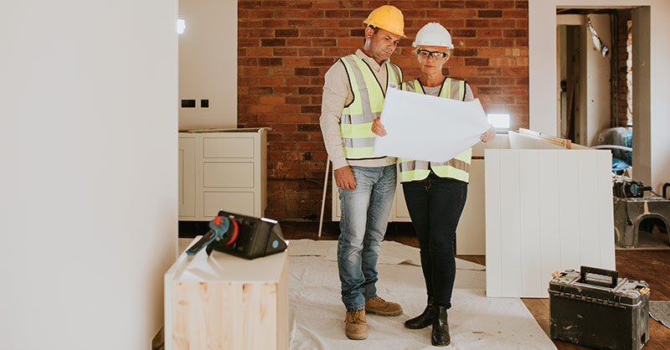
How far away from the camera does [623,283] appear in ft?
7.95

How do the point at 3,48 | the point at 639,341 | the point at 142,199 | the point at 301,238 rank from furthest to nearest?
the point at 301,238 > the point at 639,341 > the point at 142,199 > the point at 3,48

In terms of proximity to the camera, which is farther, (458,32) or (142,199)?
(458,32)

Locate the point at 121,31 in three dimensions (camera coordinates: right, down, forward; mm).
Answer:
(-544, -365, 1504)

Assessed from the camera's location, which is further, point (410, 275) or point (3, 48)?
point (410, 275)

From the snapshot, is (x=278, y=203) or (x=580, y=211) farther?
(x=278, y=203)

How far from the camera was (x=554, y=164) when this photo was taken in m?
3.01

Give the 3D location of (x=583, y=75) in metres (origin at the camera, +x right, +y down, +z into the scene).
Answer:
(3.27, -1.31, 7.80)

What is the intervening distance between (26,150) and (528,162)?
8.16 ft

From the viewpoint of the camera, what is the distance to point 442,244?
7.85 ft

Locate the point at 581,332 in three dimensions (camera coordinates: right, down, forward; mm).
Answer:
(999, 639, 2396)

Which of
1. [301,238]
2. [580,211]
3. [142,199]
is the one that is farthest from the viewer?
[301,238]

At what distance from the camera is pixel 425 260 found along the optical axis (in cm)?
255

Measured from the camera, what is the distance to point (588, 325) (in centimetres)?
238

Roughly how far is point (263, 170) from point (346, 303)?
2661mm

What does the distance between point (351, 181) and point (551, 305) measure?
3.25 ft

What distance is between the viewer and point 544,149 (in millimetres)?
3174

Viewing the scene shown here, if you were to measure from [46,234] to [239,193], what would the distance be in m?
3.62

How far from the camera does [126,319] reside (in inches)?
61.9

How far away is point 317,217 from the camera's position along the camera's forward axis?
17.7 feet

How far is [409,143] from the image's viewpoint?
2.28 metres

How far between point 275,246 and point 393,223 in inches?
131

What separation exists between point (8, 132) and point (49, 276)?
1.00ft
